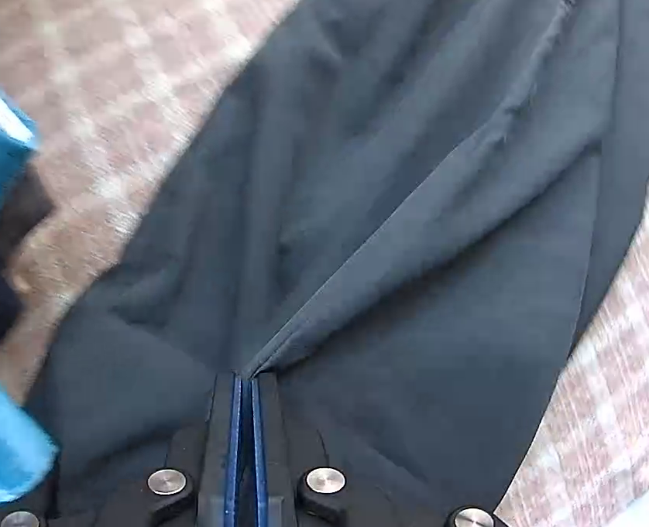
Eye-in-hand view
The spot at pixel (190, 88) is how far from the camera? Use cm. 24.6 centimetres
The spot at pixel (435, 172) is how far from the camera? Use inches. 8.1 inches
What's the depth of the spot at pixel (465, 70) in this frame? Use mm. 216 millimetres
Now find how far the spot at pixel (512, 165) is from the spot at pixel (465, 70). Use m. 0.051 metres
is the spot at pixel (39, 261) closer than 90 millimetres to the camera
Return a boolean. false
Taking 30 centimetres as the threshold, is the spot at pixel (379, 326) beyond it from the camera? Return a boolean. false
